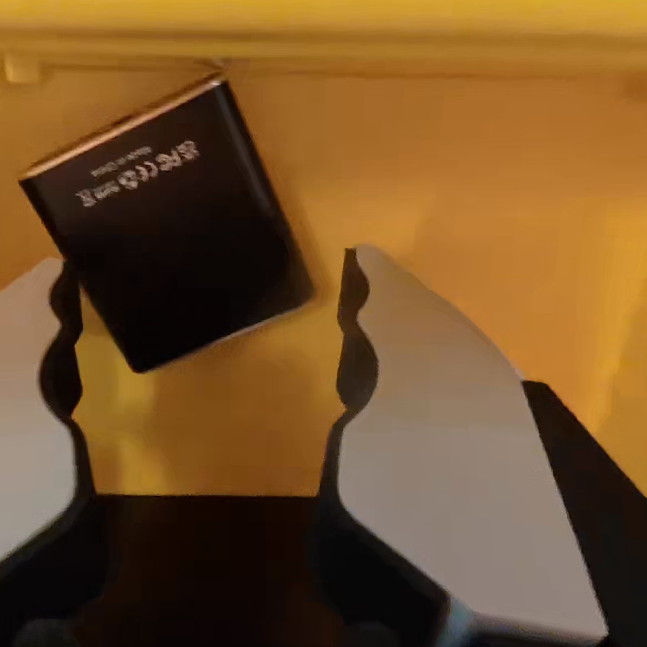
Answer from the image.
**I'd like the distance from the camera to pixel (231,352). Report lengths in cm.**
That's 18.0 centimeters.

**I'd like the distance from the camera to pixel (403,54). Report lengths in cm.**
That's 7.5 centimeters.

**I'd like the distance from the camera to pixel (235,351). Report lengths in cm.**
That's 18.0 centimeters.

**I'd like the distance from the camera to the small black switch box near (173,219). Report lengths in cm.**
That's 13.9 centimeters.

